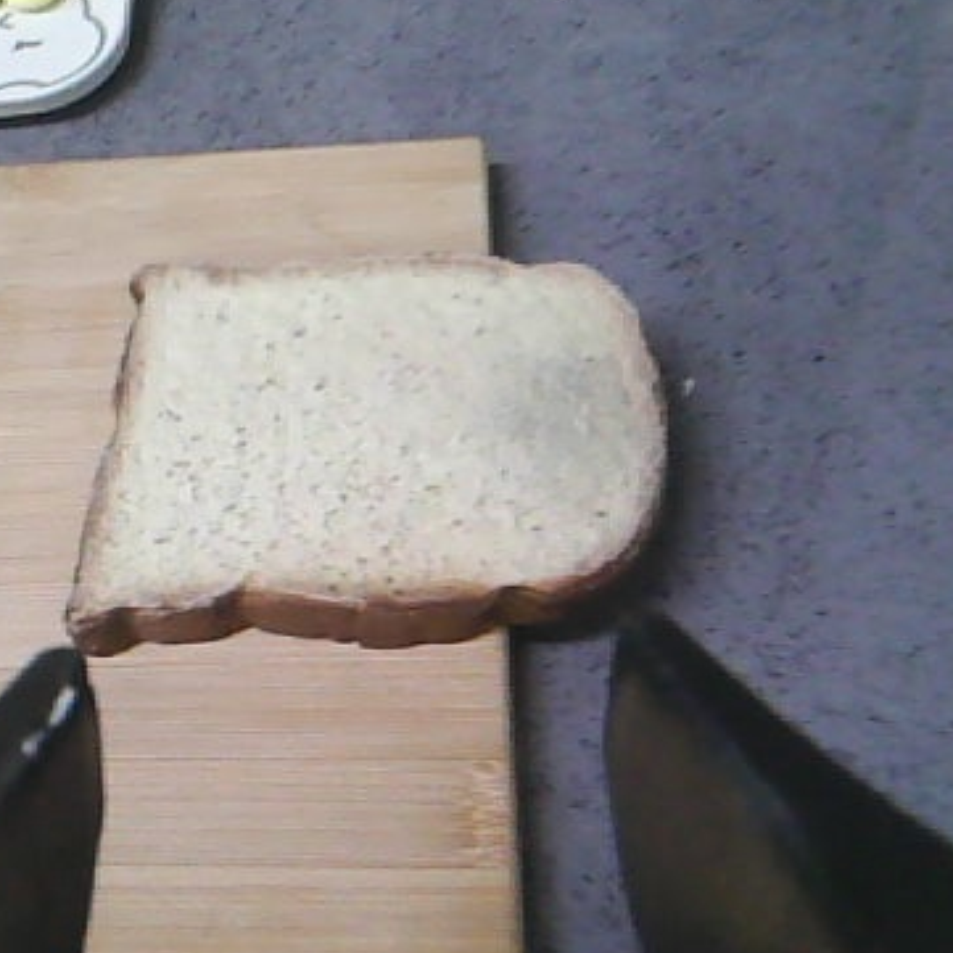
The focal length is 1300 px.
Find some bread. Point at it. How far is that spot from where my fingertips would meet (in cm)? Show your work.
Where the fingertips would meet: at (371, 730), depth ≈ 11.7 cm
Bread: at (365, 450), depth ≈ 31.6 cm
Forward = object depth − fingertip depth = 31.6 − 11.7 = 19.9 cm
Right of the fingertips ≈ 0.4 cm
Down from the fingertips ≈ -1.3 cm
Distance = √(forward² + right² + down²) = √(19.9² + 0.4² + (-1.3)²) = 19.9 cm
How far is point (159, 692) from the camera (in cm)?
30.3
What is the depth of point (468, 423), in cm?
31.6
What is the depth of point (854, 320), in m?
0.36
